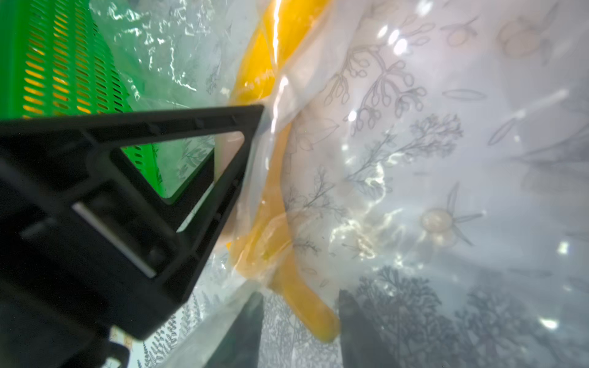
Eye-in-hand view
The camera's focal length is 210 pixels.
Tell me how much farther the gripper must advance to line up with the yellow slider. Use cm. 2.9
Exercise: find the lateral displacement from the fingertips to the yellow slider. Use cm. Count right as positive. -2.2
